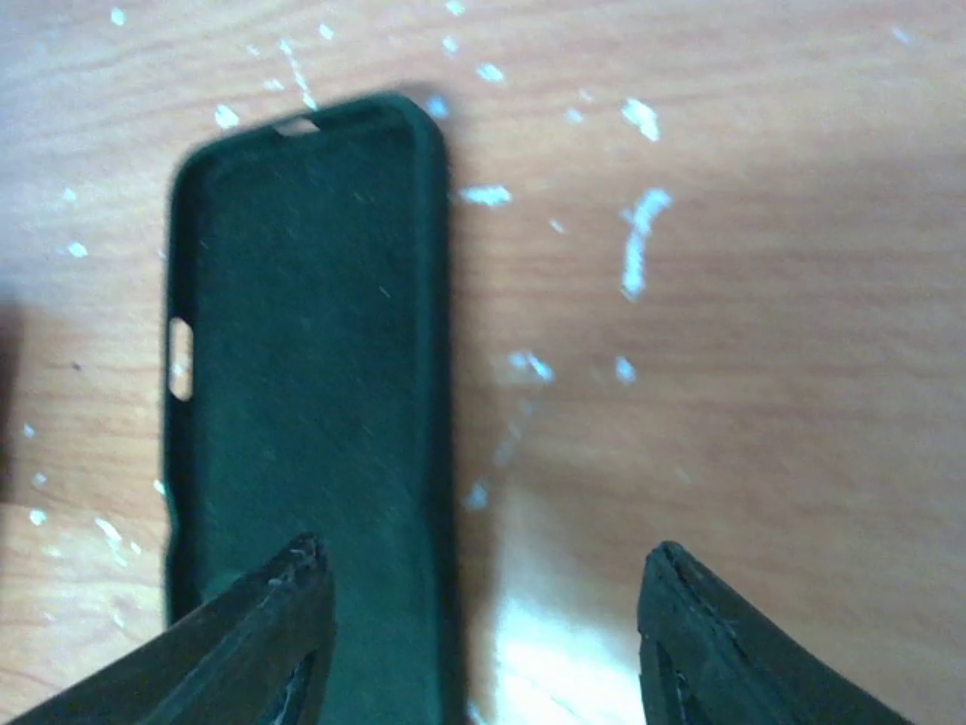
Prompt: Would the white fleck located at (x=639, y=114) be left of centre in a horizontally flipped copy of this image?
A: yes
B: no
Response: A

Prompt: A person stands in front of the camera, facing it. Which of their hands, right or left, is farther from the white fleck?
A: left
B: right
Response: B

